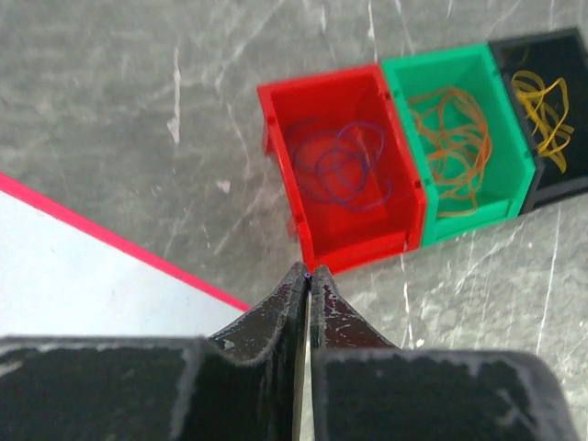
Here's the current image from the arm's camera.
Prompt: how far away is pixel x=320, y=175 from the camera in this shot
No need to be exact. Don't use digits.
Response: Seventeen inches

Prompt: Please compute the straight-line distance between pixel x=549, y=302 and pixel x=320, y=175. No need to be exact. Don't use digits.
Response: Twelve inches

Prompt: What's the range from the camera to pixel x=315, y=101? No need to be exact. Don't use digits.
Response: Fifteen inches

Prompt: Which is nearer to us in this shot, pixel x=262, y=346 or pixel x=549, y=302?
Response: Pixel x=262, y=346

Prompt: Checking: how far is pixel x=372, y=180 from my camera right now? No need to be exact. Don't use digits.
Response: Seventeen inches

